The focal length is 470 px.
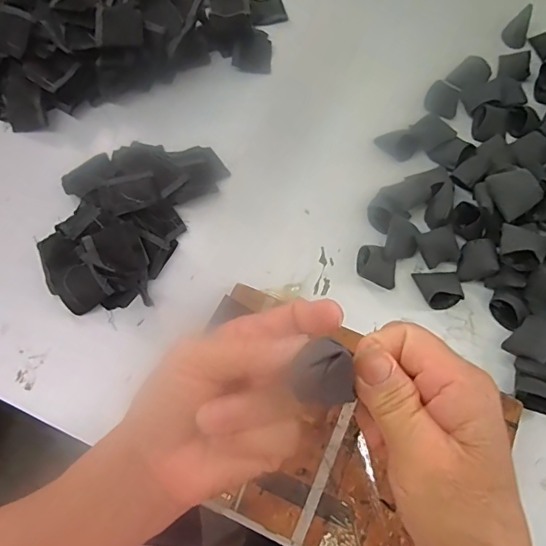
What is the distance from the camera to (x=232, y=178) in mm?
515

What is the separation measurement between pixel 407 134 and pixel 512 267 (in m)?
0.185

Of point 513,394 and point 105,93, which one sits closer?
point 513,394

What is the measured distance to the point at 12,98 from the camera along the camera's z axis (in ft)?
1.768

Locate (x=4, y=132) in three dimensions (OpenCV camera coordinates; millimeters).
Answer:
(-310, -162, 542)

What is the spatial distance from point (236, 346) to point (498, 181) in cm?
33.7

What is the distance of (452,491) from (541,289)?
1.022 feet

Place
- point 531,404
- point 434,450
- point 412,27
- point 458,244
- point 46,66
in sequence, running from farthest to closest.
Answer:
1. point 412,27
2. point 46,66
3. point 458,244
4. point 531,404
5. point 434,450

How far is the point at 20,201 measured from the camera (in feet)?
1.721

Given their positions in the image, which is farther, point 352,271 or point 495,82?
point 495,82

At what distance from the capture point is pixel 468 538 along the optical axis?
0.569 ft

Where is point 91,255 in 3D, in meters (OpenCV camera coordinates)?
(-0.169, -0.016, 0.438)

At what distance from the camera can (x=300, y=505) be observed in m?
0.379

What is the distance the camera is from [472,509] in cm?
17.4

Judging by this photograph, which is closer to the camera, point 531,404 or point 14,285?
point 531,404

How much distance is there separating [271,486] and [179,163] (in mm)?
326

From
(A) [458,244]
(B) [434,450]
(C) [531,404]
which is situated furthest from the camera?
(A) [458,244]

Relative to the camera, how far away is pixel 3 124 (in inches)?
21.46

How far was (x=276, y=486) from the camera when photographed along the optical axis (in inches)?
15.10

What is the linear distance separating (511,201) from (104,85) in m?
0.449

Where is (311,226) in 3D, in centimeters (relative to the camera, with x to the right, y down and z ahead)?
(4.0, -4.9, 48.9)

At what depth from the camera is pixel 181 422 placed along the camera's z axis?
203 millimetres

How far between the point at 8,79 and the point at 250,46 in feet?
0.924
